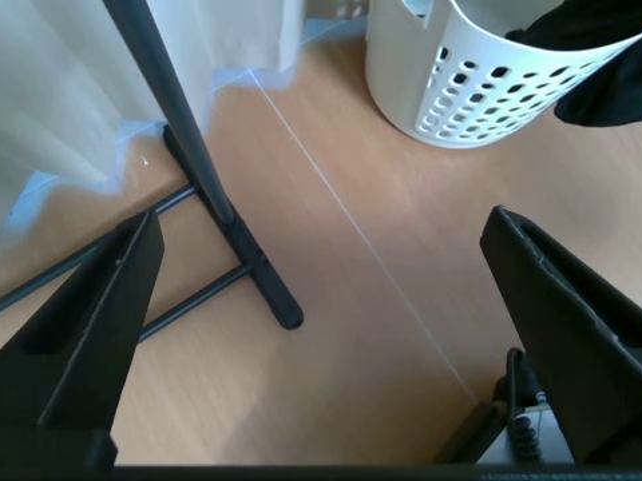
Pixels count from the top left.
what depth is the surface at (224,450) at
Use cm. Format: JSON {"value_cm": 65.5}
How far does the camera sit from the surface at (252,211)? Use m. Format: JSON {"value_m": 0.743}
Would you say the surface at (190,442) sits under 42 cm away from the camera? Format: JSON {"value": false}
